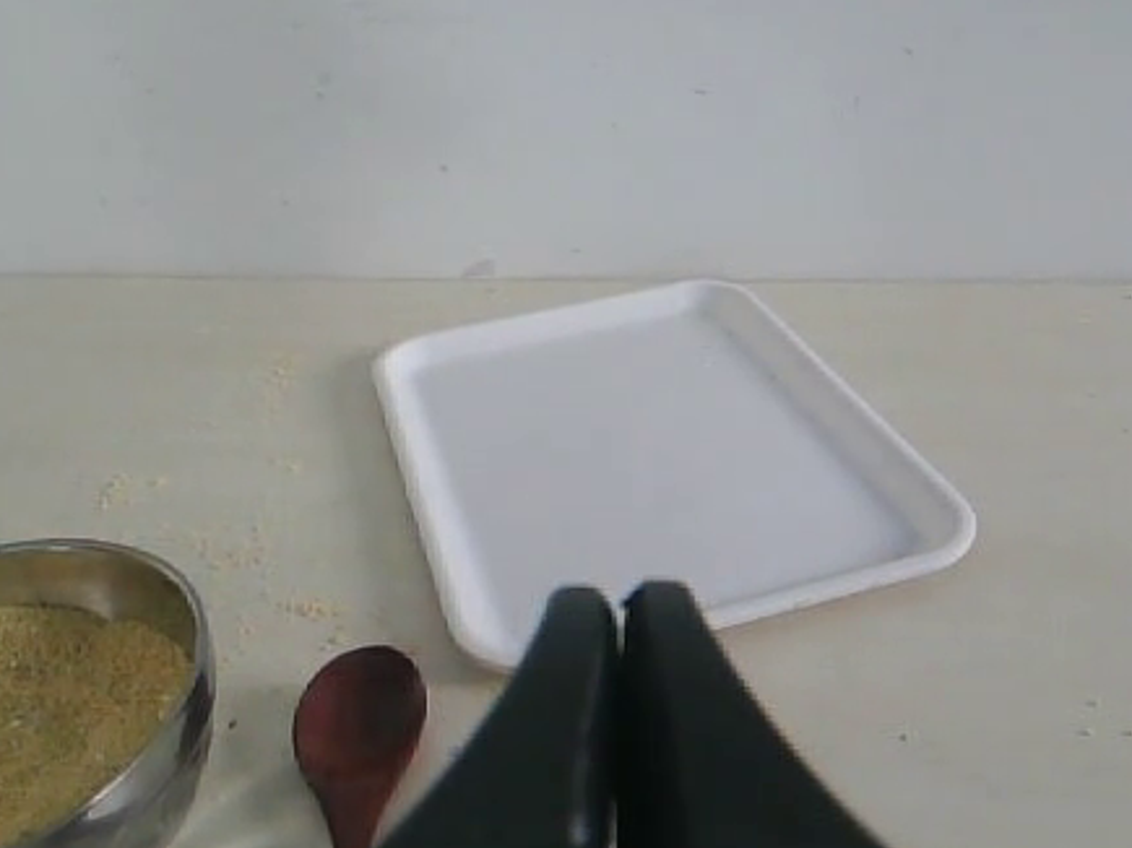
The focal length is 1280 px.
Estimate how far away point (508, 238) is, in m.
0.707
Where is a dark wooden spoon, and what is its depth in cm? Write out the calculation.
Position in the image: (357, 724)
Edges: (292, 729), (398, 777)
Apparent span = sqrt((398 - 292)^2 + (777 - 729)^2) = 116 px
Physical span ≈ 3.7 cm
Depth = focal length * physical span / apparent span = 1280 * 3.7 / 116 = 40.8 cm
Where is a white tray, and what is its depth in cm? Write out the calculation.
Position in the image: (659, 433)
Edges: (416, 513), (880, 419)
Apparent span = sqrt((880 - 416)^2 + (513 - 419)^2) = 473 px
Physical span ≈ 19.6 cm
Depth = focal length * physical span / apparent span = 1280 * 19.6 / 473 = 53.0 cm
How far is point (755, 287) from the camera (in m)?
0.693
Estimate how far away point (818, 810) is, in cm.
8.0
